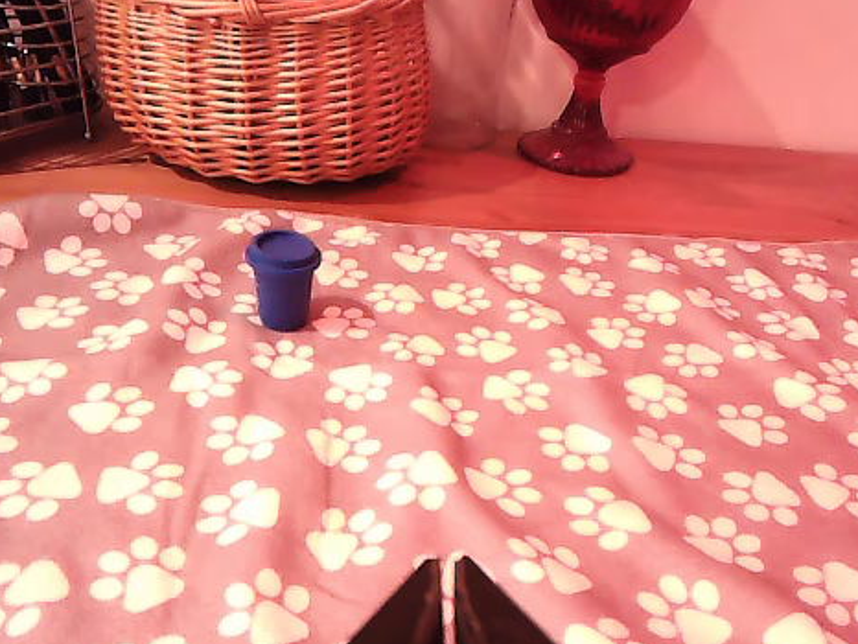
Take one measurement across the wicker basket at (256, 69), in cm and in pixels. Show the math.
Actual size ~ 21.2 cm
Edges: (102, 66), (428, 66)
Size in the image = 428 - 102 = 326 px
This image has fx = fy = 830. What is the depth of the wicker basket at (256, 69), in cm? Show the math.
Depth = focal length * actual size / size in the image = 830 * 21.2 / 326 = 54.0 cm
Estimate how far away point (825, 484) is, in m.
0.333
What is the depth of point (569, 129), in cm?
61.6
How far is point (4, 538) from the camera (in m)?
0.276
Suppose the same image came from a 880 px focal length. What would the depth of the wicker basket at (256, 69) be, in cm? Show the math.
Depth = focal length * actual size / size in the image = 880 * 21.2 / 326 = 57.2 cm
